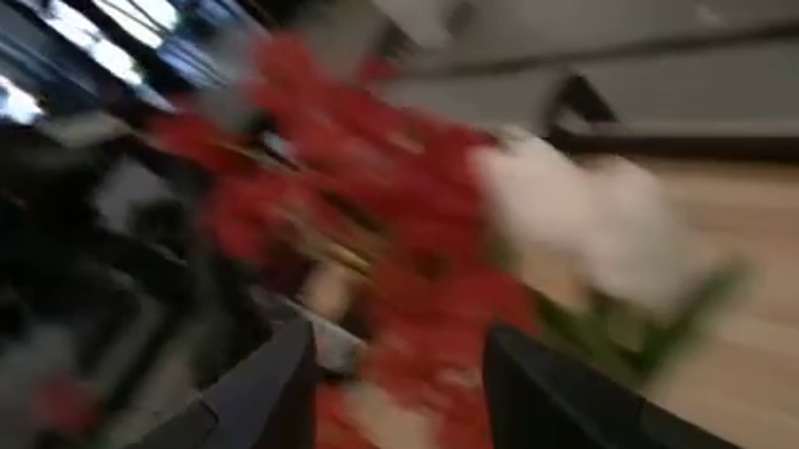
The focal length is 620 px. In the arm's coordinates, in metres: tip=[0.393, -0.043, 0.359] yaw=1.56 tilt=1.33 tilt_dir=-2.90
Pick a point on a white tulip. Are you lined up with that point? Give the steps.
White tulip: pixel (591, 220)
Spot straight below the gripper: below the image
Error right in the image: about 0.023 m
Error up in the image: about 0.075 m
Image right, in the arm's axes = (cos(yaw), sin(yaw)) = (cos(1.56), sin(1.56)) = (0.011, 1.000)
Image up, in the arm's axes = (-sin(yaw), cos(yaw)) = (-1.000, 0.011)
Move = error right * image right + error up * image up = 0.023 * (0.011, 1.000) + 0.075 * (-1.000, 0.011) = (-0.075, 0.024) m
Goal = tip + move = (0.393, -0.043) + (-0.075, 0.024) = (0.318, -0.019) m
Distance to move = sqrt((-0.075)^2 + 0.024^2) = 0.079 m
Lined up (within 0.02 m)? 0.079 >= 0.02, so no
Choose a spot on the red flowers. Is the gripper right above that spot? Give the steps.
Red flowers: pixel (341, 180)
Spot straight below the gripper: below the image
Error right in the image: about -0.039 m
Error up in the image: about 0.112 m
Image right, in the arm's axes = (cos(yaw), sin(yaw)) = (cos(1.56), sin(1.56)) = (0.011, 1.000)
Image up, in the arm's axes = (-sin(yaw), cos(yaw)) = (-1.000, 0.011)
Move = error right * image right + error up * image up = -0.039 * (0.011, 1.000) + 0.112 * (-1.000, 0.011) = (-0.112, -0.038) m
Goal = tip + move = (0.393, -0.043) + (-0.112, -0.038) = (0.281, -0.081) m
Distance to move = sqrt((-0.112)^2 + (-0.038)^2) = 0.118 m
Lined up (within 0.02 m)? 0.118 >= 0.02, so no
